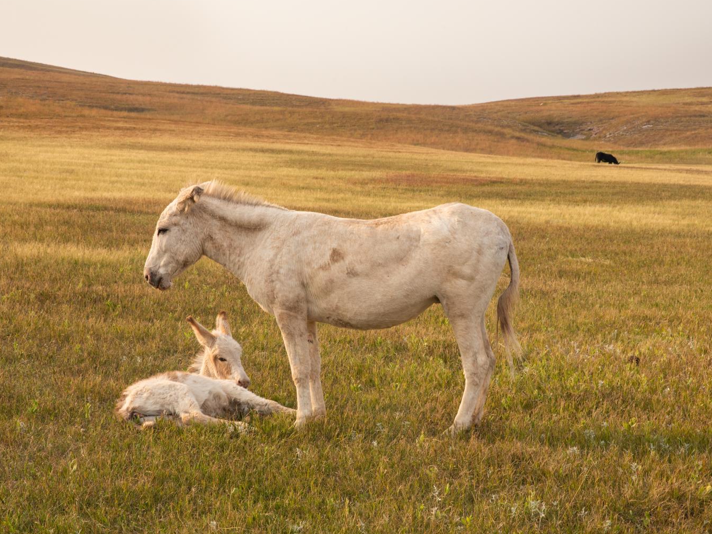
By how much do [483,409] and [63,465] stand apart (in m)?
3.89

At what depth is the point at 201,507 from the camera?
191 inches

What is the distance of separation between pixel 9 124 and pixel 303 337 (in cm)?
5897

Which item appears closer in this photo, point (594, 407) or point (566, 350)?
point (594, 407)

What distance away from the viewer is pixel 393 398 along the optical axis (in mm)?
7300

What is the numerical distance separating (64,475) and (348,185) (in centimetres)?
3026

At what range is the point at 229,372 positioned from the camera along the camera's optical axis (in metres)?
7.58

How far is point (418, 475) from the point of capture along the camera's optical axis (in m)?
5.46

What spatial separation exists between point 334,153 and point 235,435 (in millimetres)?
49565

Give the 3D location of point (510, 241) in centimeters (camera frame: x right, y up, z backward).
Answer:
(154, 25, -664)

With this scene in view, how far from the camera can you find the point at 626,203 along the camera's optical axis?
31.9 m

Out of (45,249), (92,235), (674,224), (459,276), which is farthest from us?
(674,224)

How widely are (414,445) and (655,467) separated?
202 centimetres

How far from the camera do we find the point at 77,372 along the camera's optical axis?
7750mm

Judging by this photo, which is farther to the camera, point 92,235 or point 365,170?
point 365,170

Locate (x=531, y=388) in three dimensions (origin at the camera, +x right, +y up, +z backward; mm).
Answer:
(2041, -1411, -7757)

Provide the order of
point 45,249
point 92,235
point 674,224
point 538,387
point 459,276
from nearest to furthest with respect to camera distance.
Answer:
point 459,276, point 538,387, point 45,249, point 92,235, point 674,224

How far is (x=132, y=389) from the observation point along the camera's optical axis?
656 centimetres

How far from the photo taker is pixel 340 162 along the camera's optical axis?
157 feet

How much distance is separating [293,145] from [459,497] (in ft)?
183

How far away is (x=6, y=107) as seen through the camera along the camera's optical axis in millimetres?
69320

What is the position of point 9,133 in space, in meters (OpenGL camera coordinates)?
(-26.20, 10.08, -50.32)

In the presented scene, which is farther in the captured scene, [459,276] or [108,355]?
[108,355]
